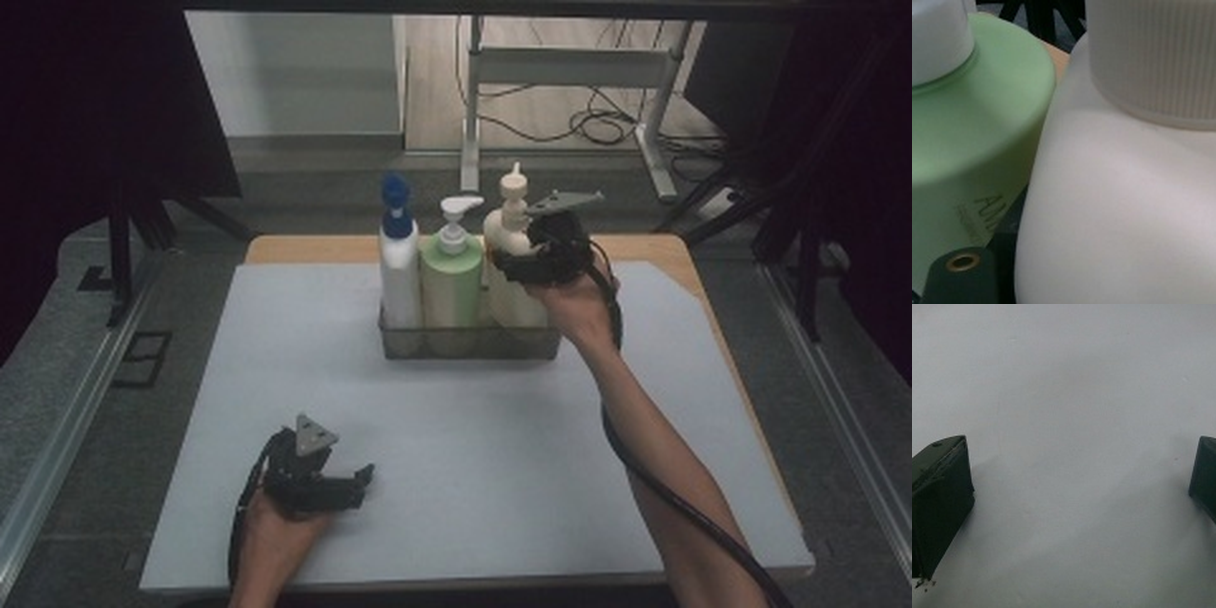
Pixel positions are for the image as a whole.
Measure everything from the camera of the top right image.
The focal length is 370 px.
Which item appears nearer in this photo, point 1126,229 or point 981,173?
point 1126,229

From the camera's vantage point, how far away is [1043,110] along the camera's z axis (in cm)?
10.9

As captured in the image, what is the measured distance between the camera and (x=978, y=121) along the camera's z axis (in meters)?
0.102

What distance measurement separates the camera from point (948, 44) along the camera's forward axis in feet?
0.329

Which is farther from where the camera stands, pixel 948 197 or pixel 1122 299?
pixel 948 197

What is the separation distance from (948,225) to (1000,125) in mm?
33

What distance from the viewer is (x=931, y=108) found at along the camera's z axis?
0.103 metres

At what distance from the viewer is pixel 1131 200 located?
63 mm

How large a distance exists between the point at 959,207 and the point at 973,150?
1.7cm

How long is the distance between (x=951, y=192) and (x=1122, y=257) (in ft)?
0.184

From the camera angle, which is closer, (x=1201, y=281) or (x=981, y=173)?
(x=1201, y=281)

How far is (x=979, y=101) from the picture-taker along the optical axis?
0.347ft

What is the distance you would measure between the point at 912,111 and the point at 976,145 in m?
0.018

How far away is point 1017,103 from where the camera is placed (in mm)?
107

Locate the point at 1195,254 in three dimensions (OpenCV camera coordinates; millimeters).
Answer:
(21, 17, 55)

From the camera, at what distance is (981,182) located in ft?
0.335

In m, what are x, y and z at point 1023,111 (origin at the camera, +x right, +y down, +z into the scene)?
(-0.011, -0.011, 0.106)

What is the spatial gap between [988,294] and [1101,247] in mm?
23

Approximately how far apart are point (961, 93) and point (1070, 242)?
5.9 centimetres

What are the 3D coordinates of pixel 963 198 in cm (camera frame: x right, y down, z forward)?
(-2.6, 1.3, 10.3)

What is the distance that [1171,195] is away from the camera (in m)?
0.061
